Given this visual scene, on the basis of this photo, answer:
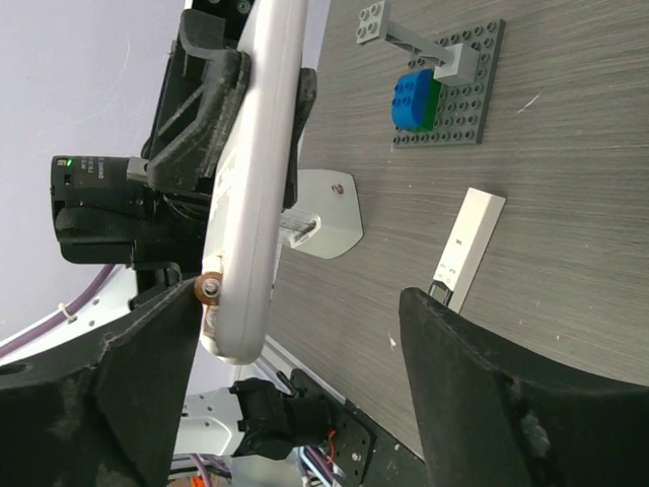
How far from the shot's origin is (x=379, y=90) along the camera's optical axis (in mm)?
610

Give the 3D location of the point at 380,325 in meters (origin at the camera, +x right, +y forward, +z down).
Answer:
(0.069, 0.548, 0.101)

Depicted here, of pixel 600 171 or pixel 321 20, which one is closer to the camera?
pixel 600 171

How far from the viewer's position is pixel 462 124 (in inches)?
18.49

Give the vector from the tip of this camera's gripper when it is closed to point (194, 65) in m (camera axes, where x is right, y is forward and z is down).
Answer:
(-0.053, 0.057, -0.102)

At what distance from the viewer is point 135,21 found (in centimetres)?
66.5

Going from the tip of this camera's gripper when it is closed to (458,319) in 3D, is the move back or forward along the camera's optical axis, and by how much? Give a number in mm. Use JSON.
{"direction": "back", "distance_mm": 37}

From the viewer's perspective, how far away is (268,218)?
132mm

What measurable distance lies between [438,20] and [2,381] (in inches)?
22.91

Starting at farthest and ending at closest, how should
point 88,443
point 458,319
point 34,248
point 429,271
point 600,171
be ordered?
point 34,248
point 429,271
point 600,171
point 458,319
point 88,443

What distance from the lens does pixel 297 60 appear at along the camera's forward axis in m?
0.146

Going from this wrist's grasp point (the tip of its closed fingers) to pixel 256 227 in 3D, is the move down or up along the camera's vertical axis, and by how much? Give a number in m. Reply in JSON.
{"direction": "up", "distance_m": 0.022}

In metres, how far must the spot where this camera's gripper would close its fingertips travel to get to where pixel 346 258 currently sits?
0.477

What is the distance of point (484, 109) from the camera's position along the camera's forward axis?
452mm

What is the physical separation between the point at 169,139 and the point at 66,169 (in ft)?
0.332

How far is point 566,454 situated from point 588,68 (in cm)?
41.0

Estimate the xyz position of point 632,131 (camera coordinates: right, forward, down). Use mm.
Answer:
(236, 343, -86)

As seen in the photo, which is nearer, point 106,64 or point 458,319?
point 458,319

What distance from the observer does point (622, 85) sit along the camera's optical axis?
0.353m

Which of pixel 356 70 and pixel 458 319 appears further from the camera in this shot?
pixel 356 70

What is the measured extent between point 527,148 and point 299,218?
28.0 cm

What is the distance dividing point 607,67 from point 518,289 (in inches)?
7.77

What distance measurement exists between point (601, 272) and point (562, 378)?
0.326 metres

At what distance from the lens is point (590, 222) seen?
1.177ft

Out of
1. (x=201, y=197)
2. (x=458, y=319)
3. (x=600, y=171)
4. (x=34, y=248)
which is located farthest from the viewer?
(x=34, y=248)

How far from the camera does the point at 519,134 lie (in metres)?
0.423

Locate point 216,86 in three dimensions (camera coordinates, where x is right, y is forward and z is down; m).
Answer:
(-0.035, 0.140, -0.051)
